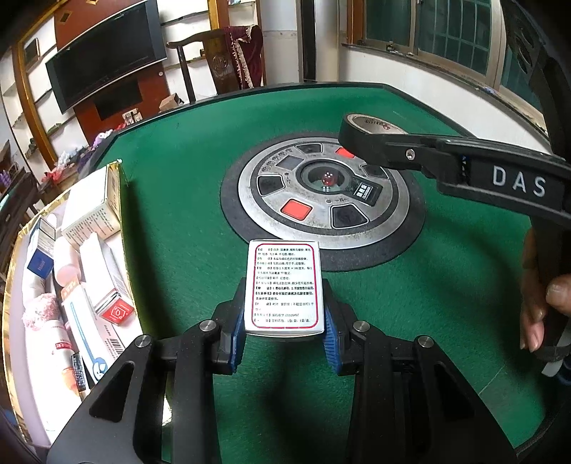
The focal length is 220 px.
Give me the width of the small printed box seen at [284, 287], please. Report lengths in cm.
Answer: 3.4 cm
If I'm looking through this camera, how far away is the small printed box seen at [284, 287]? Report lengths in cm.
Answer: 9.3 cm
